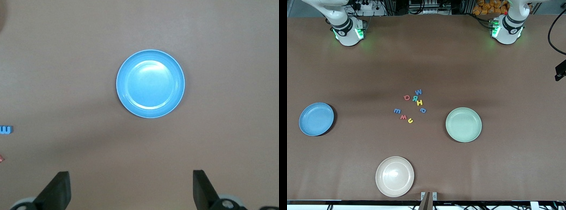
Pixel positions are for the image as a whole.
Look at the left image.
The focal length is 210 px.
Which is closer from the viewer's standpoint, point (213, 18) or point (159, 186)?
point (213, 18)

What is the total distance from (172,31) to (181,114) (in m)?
0.247

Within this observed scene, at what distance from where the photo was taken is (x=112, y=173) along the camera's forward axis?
2.193ft

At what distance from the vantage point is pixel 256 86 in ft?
2.031

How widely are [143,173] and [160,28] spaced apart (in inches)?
17.64

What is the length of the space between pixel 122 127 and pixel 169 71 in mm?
216

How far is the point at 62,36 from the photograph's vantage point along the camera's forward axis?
592 mm

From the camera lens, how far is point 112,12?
58.1 centimetres

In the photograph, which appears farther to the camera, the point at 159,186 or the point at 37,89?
the point at 159,186

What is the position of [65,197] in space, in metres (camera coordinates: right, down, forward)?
(-0.050, 0.063, 0.145)

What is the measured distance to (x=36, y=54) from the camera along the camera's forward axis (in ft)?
1.971

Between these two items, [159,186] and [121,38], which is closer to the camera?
[121,38]

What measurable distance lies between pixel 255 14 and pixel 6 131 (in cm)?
81.0

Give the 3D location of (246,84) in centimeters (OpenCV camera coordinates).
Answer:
(32.5, -6.2, 61.8)

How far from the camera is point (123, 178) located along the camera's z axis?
0.671 m

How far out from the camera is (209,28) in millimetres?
589

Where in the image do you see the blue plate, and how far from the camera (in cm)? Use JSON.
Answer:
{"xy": [150, 83], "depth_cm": 61.1}

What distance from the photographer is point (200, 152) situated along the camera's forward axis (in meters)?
0.656
